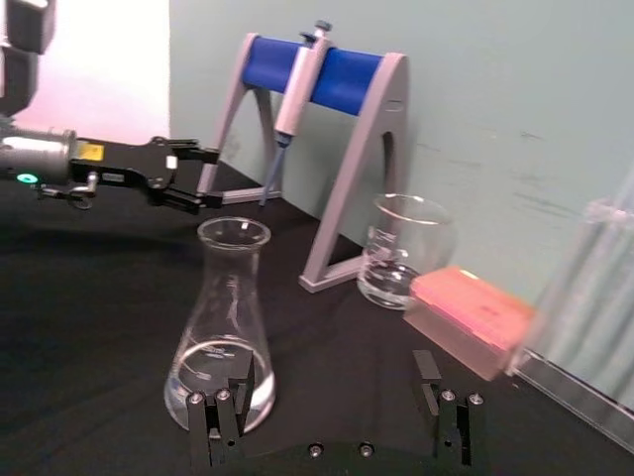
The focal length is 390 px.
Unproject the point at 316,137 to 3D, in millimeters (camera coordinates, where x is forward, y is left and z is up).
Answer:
(647, -3, 167)

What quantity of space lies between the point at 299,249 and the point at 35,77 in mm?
352

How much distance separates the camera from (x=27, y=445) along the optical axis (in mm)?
248

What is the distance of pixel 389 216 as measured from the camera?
1.372 feet

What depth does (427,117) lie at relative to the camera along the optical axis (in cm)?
48.4

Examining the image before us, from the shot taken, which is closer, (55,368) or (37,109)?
(55,368)

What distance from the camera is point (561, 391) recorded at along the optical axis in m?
0.373

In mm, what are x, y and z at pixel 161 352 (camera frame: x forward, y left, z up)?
(337, 132, -99)

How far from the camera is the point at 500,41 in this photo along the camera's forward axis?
1.321 feet

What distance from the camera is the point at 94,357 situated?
320mm

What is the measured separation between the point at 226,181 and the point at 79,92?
49.2cm

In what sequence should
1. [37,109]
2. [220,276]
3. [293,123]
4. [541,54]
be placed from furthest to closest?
1. [37,109]
2. [293,123]
3. [541,54]
4. [220,276]

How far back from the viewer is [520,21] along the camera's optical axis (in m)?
0.385

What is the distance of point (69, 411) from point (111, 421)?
0.105 feet

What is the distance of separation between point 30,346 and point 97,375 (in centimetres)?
6.9

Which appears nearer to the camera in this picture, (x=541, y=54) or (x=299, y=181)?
(x=541, y=54)

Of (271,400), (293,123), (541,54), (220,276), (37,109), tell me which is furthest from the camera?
(37,109)

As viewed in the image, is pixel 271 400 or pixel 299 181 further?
pixel 299 181

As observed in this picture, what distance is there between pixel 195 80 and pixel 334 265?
26.41 inches

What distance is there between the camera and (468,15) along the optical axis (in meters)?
0.424

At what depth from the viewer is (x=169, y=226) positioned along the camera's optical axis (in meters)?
0.553

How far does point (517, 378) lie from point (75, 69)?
1075 millimetres

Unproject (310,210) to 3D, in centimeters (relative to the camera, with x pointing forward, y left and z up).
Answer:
(68.7, 0.7, 4.8)
